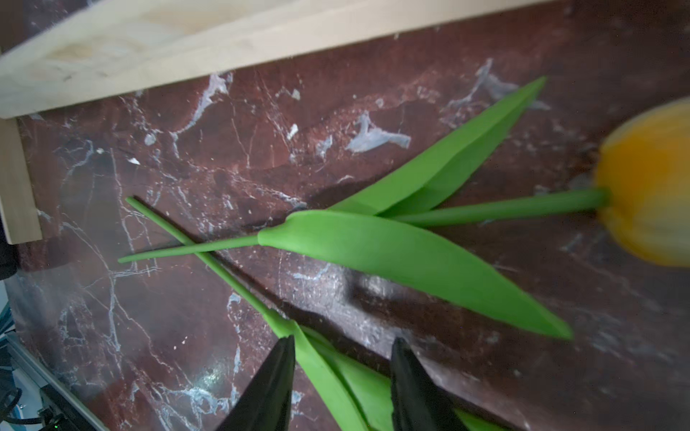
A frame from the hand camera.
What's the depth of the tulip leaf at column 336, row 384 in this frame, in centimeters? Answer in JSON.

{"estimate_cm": 10.8}

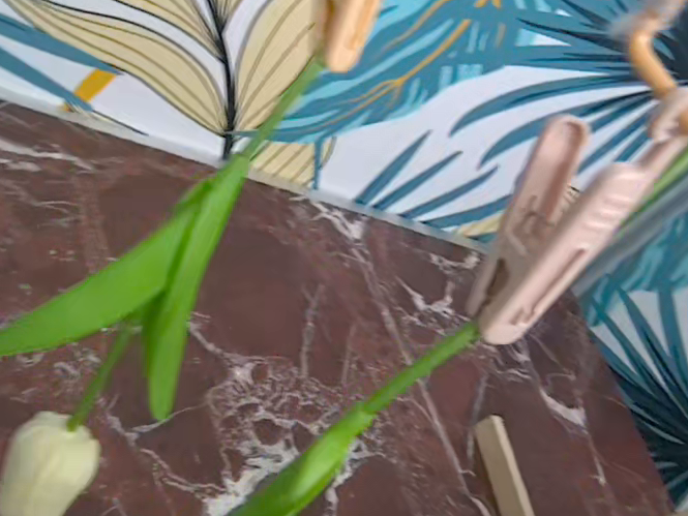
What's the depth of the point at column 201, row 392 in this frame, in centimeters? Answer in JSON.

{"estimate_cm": 49.8}

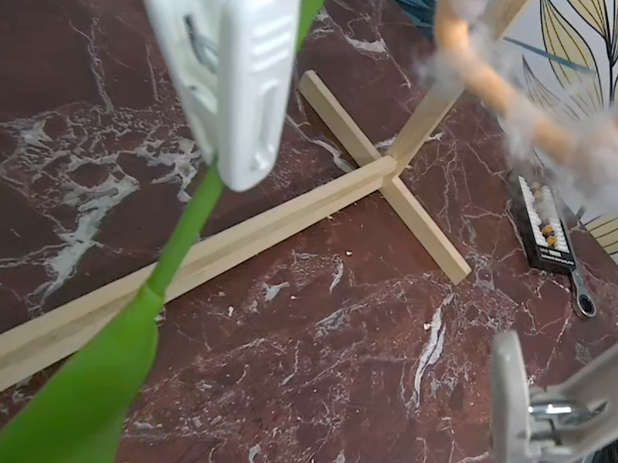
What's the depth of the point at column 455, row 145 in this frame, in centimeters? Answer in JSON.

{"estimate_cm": 66.8}

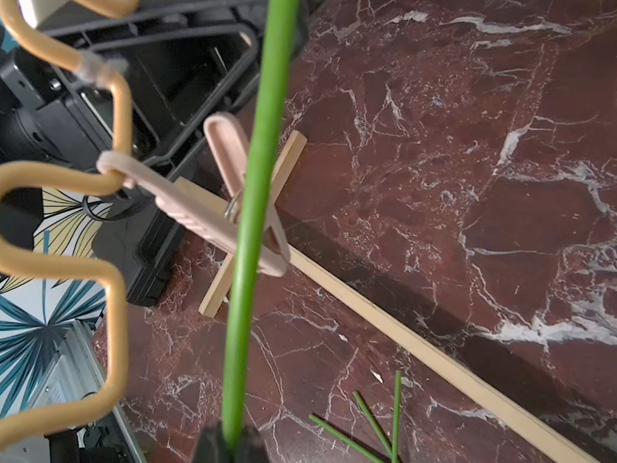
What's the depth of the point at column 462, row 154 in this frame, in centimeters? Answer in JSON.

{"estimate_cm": 45.2}

